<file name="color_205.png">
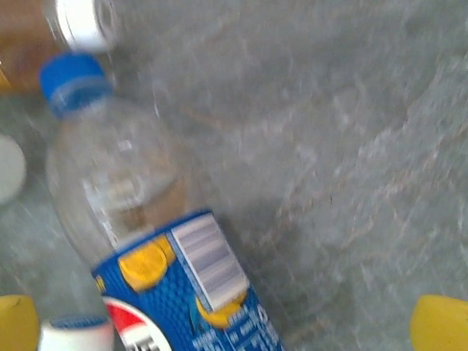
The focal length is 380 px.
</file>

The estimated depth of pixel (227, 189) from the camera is 7.7 in.
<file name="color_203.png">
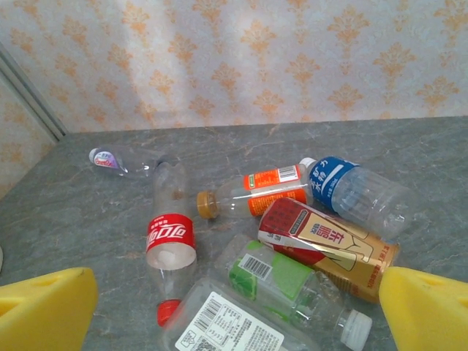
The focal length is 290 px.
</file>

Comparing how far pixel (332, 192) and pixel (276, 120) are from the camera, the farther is pixel (276, 120).
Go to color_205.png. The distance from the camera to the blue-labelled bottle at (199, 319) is 5.4 in.
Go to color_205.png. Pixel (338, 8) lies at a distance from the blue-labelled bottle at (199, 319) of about 6.7 in.
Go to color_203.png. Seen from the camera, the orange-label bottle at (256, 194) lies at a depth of 14.7 in.
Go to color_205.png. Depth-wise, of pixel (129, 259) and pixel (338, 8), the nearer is pixel (129, 259).
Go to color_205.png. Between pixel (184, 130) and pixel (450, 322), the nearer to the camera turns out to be pixel (450, 322).
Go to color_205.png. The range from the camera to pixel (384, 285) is 7.2 in.
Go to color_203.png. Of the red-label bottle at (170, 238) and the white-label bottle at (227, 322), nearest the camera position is the white-label bottle.
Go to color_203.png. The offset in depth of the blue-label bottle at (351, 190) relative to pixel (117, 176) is -8.7 in.
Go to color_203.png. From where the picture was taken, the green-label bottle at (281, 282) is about 11.0 in away.
